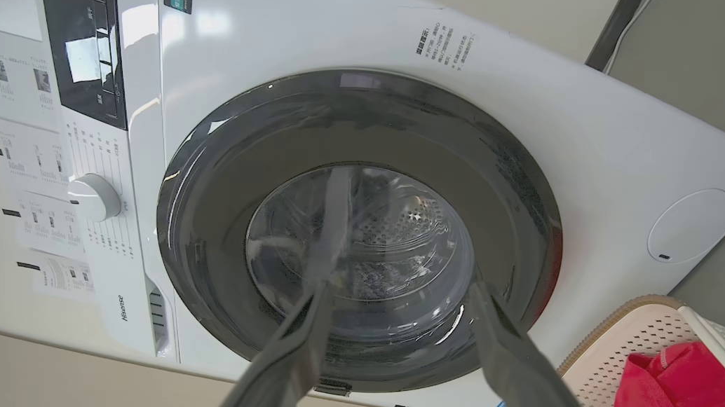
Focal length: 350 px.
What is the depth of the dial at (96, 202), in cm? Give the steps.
True span ≈ 5.3 cm
Opposite edges: (84, 175), (105, 220)
Span in the image = √((105 - 84)² + (220 - 175)²) = 50 px
Depth = focal length · true span / span in the image = 350 · 5.3 / 50 = 37.1 cm
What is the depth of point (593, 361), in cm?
45.8
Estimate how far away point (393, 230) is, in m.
0.463
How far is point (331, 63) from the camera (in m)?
0.308
